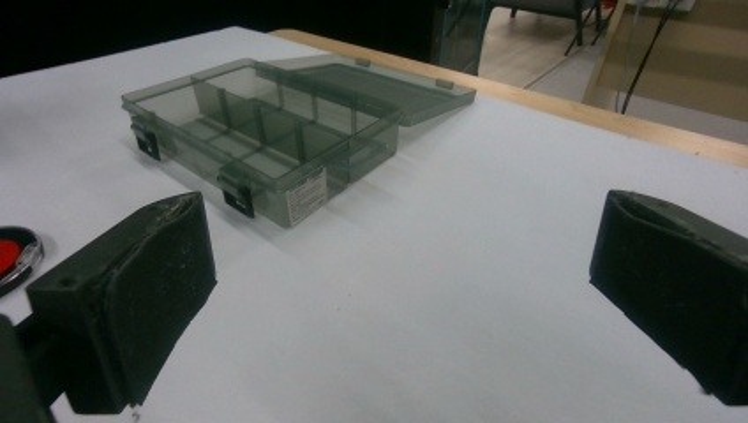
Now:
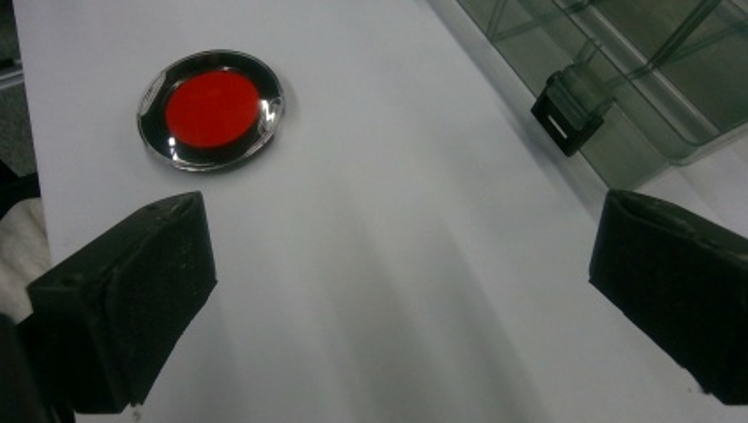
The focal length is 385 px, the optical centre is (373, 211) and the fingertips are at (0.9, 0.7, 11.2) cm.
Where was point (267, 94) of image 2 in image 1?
[25, 242]
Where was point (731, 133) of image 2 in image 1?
[313, 162]
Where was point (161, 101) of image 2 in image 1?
out of view
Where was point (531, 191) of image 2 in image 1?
[232, 243]
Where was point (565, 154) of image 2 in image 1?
[250, 217]
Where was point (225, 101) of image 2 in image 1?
out of view
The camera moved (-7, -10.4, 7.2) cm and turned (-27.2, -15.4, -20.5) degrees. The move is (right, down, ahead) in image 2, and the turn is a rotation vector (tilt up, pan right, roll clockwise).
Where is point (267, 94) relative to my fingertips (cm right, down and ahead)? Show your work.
Same point in image 1: (25, 242)
Lens distortion: small
Without the rotation = (25, 242) rotated by (27.2, 15.4, 20.5) degrees = (187, -41)
Disparity in y = -41 - 94 = -135 px
Pixels from centre = -41 - 211 = -252 px
Depth = (focal length · move down - pixels from centre · move ahead) / disparity = (385 · (-10.4) - (-252) · 7.2) / (-135) = (-4004 - (-1814.4)) / (-135) = -2189.6 / (-135) = 16.2 cm
Right of the camera = (x - centre x) · depth / focal length = (267 - 373) · 16.2 / 385 = -4.5 cm
Down from the camera = (y - centre y) · depth / focal length = (94 - 211) · 16.2 / 385 = -4.9 cm
From the fingertips = (right, down, depth) - fingertips = (-4.5, -4.9, 16.2) - (0.9, 0.7, 11.2) = (-5.4, -5.6, 5.0) cm
Between the fingers? no
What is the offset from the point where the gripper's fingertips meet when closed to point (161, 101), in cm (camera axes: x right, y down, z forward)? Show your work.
Same point in image 1: out of view, so can't triangulate
Estimated depth ≈ 16.3 cm
Right of the camera = (x - centre x) · depth / focal length = (161 - 373) · 16.3 / 385 = -9.0 cm
Down from the camera = (y - centre y) · depth / focal length = (101 - 211) · 16.3 / 385 = -4.7 cm
From the fingertips = (right, down, depth) - fingertips = (-9.0, -4.7, 16.3) - (0.9, 0.7, 11.2) = (-9.9, -5.4, 5.1) cm
Between the fingers? no
